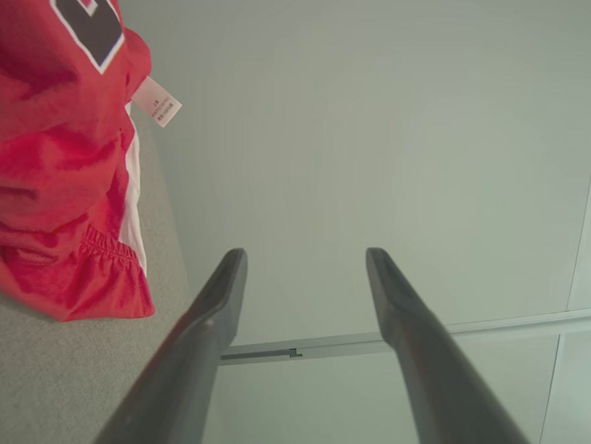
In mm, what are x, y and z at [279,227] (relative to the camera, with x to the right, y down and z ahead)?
(-37, 12, 709)

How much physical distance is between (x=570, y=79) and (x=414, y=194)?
389mm

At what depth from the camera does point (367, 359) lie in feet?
2.655

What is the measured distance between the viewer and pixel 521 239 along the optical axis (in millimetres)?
685

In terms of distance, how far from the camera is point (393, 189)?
681mm

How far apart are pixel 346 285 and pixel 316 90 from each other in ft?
1.483

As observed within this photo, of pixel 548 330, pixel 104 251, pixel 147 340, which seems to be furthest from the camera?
pixel 548 330

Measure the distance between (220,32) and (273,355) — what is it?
0.768 m

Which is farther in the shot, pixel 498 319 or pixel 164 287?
pixel 498 319

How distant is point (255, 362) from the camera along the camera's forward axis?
2.655 feet

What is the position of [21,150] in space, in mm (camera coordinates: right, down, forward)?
(-119, -31, 135)

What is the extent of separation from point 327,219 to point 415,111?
30.0 cm

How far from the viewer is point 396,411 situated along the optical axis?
2.775 feet

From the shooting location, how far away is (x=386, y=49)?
2.027 ft

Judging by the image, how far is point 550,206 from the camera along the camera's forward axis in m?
0.658

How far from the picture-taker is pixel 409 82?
62.9 cm

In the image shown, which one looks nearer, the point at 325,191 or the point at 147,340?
the point at 147,340

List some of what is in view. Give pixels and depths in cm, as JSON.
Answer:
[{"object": "garment", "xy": [29, 155], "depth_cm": 13.7}]
